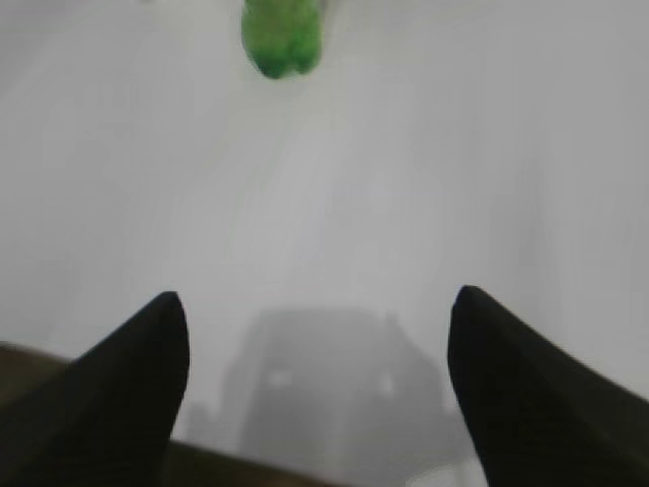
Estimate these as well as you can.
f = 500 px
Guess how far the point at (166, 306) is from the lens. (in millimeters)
Somewhere near 109 millimeters.
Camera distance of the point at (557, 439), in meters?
That's 0.071 meters.
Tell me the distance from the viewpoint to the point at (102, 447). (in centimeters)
It's roughly 7.8 centimeters from the lens.
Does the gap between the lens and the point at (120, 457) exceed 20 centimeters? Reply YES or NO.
NO.
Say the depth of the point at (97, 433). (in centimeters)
It's about 7.7 centimeters away.
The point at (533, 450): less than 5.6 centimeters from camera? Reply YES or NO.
NO.
